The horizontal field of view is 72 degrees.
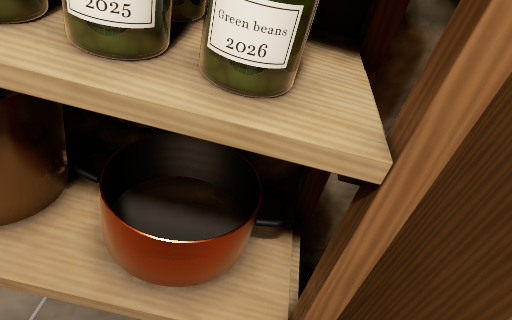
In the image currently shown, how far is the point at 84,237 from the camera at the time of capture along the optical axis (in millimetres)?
503

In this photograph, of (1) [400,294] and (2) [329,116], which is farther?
(1) [400,294]

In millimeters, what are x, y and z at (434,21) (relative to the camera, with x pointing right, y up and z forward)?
(250, 194, 499)

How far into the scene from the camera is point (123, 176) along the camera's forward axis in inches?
21.68

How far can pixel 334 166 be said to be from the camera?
275 millimetres

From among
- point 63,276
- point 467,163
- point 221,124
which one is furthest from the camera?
point 63,276

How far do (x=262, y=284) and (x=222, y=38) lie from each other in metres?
0.36

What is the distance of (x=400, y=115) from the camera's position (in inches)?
11.02

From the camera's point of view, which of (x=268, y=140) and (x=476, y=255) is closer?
(x=268, y=140)

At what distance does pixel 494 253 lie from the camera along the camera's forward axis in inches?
13.69

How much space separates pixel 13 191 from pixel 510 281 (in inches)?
22.30

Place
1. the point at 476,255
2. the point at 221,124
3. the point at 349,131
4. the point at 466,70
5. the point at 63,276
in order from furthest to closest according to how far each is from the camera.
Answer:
the point at 63,276
the point at 476,255
the point at 349,131
the point at 221,124
the point at 466,70

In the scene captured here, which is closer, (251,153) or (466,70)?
(466,70)

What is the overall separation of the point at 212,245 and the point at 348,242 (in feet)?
0.58

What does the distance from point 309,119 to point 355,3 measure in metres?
0.30

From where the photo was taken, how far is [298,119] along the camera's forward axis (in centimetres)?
28.6

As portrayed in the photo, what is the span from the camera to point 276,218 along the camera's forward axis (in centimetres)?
61.4

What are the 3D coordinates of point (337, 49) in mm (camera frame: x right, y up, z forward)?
(102, 138, 445)

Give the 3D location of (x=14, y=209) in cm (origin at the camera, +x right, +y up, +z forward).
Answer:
(-32.5, -6.7, 47.9)

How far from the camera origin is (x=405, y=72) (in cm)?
52.8

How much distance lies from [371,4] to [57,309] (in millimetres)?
733

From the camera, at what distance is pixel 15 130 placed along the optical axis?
41.6 cm

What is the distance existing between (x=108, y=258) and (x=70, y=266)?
0.152 ft
